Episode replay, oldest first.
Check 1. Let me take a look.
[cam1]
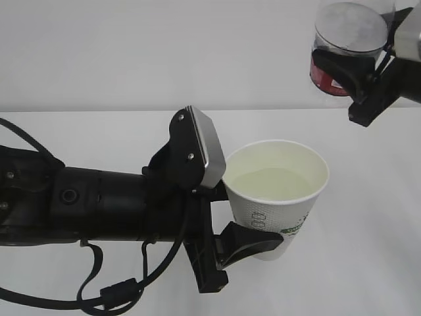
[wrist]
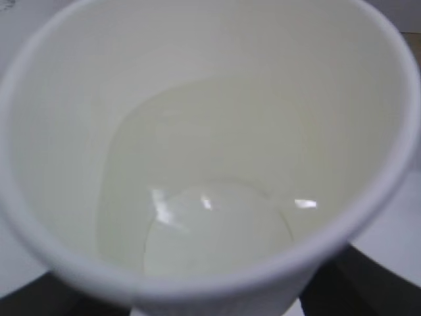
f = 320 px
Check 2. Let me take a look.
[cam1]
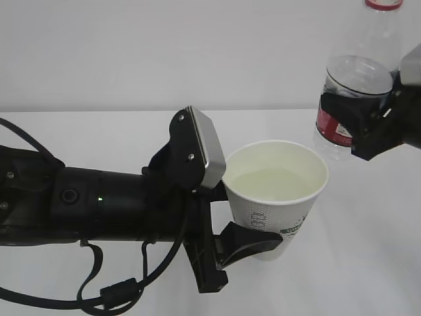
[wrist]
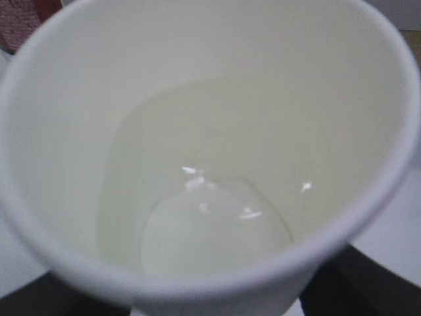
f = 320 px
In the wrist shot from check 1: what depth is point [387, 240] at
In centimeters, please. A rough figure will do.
26 centimetres
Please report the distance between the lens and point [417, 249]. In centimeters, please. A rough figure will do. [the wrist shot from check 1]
25 centimetres
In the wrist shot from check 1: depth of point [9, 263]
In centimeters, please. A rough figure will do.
27 centimetres
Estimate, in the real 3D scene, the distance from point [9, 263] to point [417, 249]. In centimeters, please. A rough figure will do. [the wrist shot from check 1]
33 centimetres
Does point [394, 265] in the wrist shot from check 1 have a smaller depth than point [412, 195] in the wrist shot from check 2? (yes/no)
yes
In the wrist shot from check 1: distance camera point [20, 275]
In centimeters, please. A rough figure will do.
26 centimetres
